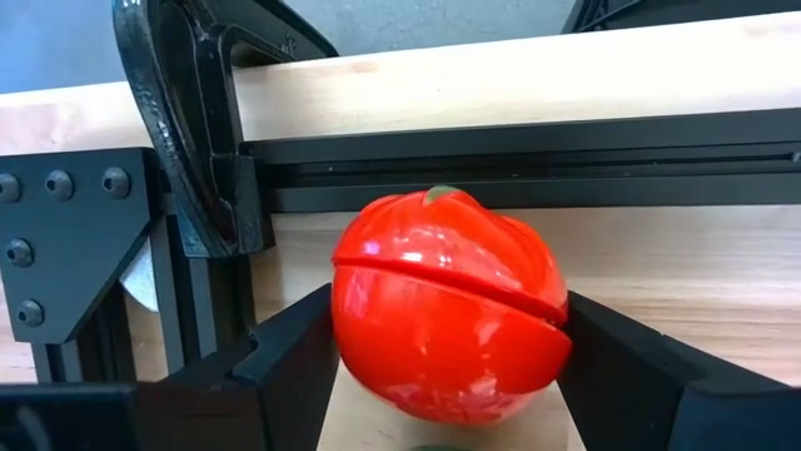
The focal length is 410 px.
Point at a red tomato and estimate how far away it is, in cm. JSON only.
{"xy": [447, 305], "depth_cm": 7.5}
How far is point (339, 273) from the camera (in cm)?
8.5
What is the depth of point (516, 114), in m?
0.112
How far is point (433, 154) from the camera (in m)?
0.099
